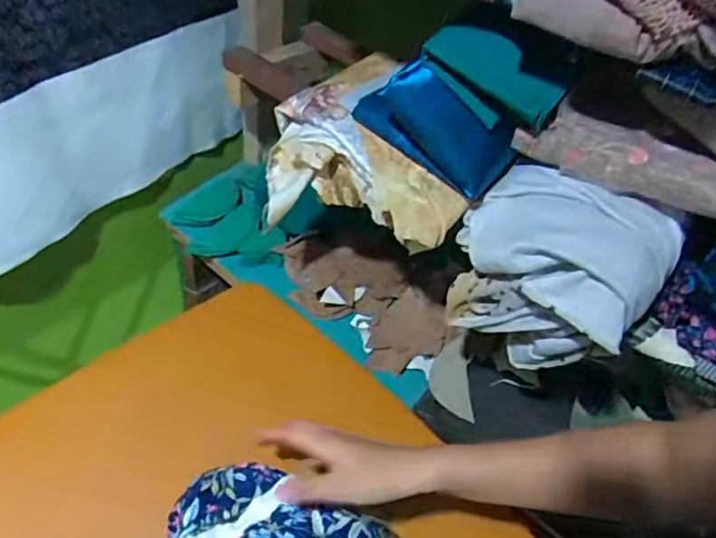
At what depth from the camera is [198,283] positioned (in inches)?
41.81

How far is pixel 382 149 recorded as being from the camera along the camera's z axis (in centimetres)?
60.2

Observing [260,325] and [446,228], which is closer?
[446,228]

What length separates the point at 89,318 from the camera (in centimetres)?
102.5

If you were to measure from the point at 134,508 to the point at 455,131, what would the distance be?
0.59 meters

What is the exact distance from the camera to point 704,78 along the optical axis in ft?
1.36

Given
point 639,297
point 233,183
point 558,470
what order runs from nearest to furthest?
point 558,470 → point 639,297 → point 233,183

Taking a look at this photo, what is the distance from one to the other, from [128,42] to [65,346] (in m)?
0.56

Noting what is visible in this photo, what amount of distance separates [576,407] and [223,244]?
1.834 ft

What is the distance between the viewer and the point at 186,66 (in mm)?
874

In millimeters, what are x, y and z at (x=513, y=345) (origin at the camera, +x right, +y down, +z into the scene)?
(168, 83, 615)

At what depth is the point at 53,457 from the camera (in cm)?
67.1

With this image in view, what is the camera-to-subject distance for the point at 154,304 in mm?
1084

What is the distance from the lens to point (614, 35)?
16.35 inches

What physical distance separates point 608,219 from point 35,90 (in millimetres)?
692

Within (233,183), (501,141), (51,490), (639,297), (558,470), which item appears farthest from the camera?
(233,183)

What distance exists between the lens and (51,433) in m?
0.67

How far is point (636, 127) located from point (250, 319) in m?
0.47

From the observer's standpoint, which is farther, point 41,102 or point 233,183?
point 233,183

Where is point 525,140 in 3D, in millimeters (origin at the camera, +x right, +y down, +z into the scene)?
(158, -122, 539)

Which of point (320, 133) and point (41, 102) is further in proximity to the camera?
point (41, 102)

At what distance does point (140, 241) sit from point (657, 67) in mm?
856

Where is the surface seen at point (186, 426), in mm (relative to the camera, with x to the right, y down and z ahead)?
(-221, 202, 718)
